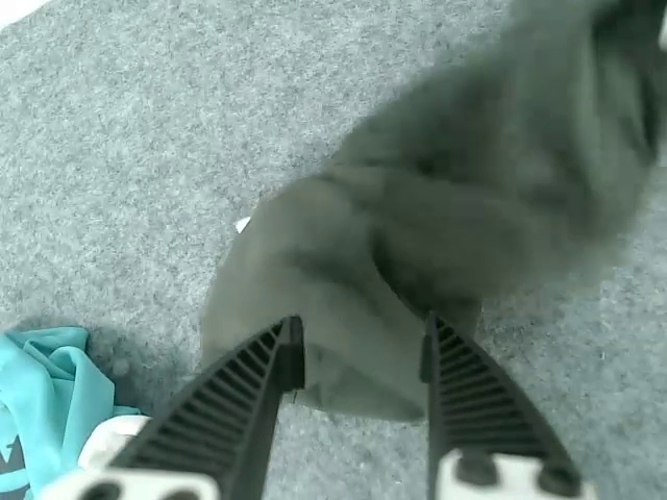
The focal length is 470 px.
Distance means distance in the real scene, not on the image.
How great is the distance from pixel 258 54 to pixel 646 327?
26.9 cm

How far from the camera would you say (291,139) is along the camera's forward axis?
0.288m

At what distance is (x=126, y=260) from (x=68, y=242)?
1.79 inches

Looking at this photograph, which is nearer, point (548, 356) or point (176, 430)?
point (176, 430)

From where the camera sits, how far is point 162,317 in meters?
0.285

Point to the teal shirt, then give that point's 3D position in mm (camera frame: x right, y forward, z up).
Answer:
[42,386], at (-151, 246, -71)

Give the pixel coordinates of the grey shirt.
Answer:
(438, 208)

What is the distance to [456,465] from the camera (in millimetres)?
76

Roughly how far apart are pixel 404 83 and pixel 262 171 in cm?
10.0

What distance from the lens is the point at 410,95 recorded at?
0.276 metres

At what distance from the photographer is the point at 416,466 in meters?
0.243

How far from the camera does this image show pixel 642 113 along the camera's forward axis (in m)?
0.218

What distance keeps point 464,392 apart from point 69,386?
0.770 feet

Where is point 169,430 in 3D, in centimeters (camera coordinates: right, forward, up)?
(-3.0, 8.6, -3.3)

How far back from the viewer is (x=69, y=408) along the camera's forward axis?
242 millimetres

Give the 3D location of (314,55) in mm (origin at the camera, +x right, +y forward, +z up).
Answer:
(-11, 293, 122)

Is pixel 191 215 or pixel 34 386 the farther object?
pixel 191 215

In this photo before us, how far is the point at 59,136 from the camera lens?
32.3cm

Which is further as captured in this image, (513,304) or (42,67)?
(42,67)
